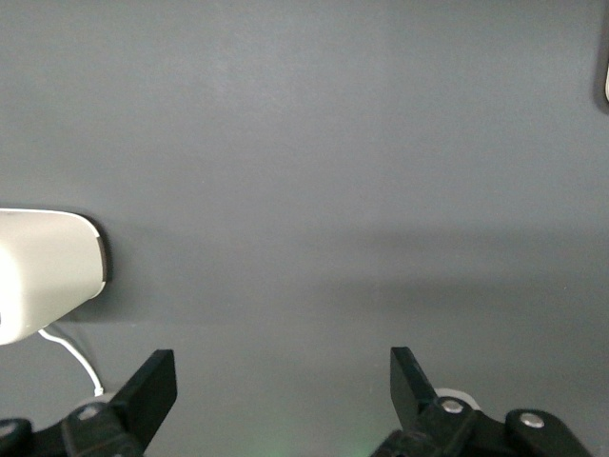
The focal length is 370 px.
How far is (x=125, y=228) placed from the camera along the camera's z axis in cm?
54.6

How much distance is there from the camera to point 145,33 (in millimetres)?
476

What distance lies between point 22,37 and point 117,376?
521mm

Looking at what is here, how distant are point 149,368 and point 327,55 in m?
0.437

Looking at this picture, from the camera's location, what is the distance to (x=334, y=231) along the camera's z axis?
521 mm

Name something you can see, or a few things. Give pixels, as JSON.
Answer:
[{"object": "thin cable", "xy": [78, 356]}]

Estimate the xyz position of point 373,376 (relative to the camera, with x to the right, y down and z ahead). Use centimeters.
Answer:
(10.3, 22.4, 57.4)

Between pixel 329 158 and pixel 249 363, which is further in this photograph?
pixel 249 363

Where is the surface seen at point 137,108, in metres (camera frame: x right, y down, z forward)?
(-0.232, -0.170, 0.500)

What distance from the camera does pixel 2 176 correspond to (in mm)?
541

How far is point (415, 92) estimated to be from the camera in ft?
1.528

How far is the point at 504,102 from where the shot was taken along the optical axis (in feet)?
1.508

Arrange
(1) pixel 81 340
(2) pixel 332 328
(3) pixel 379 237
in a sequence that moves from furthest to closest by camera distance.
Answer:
(1) pixel 81 340, (2) pixel 332 328, (3) pixel 379 237

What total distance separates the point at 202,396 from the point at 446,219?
48.0 cm

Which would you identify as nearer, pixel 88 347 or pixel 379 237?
pixel 379 237

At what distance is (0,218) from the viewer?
0.478m

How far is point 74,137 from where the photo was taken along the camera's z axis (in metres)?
0.518

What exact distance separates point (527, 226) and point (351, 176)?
24.8 cm
